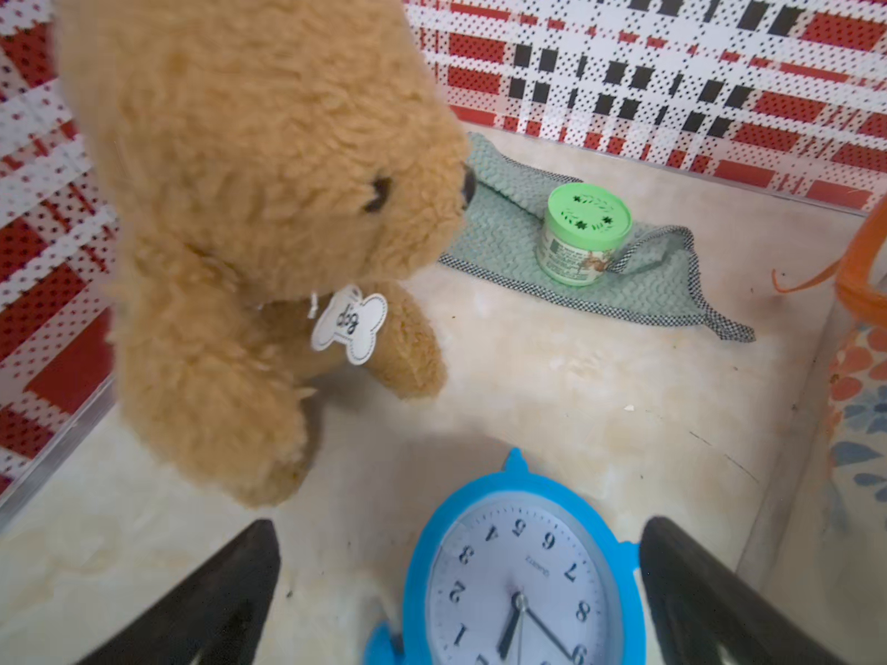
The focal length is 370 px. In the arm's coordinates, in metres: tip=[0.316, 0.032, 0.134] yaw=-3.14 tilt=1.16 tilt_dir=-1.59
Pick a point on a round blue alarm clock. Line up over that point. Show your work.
Round blue alarm clock: pixel (520, 582)
Going straight down, the gripper lands at: (445, 593)
Gap right in the image: about 0.036 m
Gap up in the image: about 0.005 m
Image right, in the arm's axes = (cos(yaw), sin(yaw)) = (cos(-3.14), sin(-3.14)) = (-1.000, -0.002)
Image up, in the arm's axes = (-sin(yaw), cos(yaw)) = (0.002, -1.000)
Move = gap right * image right + gap up * image up = 0.036 * (-1.000, -0.002) + 0.005 * (0.002, -1.000) = (-0.036, -0.005) m
Goal = tip + move = (0.316, 0.032) + (-0.036, -0.005) = (0.280, 0.027) m
Distance to move = sqrt((-0.036)^2 + (-0.005)^2) = 0.036 m
Already lined up (within 0.02 m)? 0.036 >= 0.02, so no
